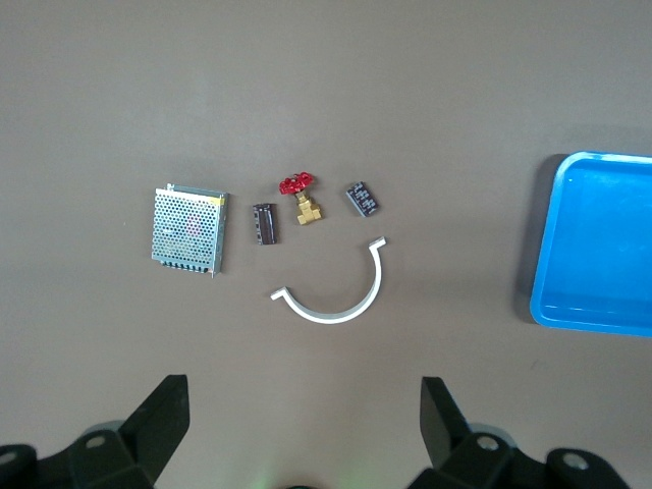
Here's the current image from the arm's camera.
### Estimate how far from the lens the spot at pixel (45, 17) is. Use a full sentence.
The distance from the camera to the spot at pixel (45, 17) comes out to 0.579 m.

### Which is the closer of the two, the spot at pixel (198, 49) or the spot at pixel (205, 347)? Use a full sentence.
When the spot at pixel (198, 49) and the spot at pixel (205, 347) are compared by distance to the camera, the closer is the spot at pixel (198, 49).

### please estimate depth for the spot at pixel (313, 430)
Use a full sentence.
The distance between the lens and the spot at pixel (313, 430) is 0.686 m.

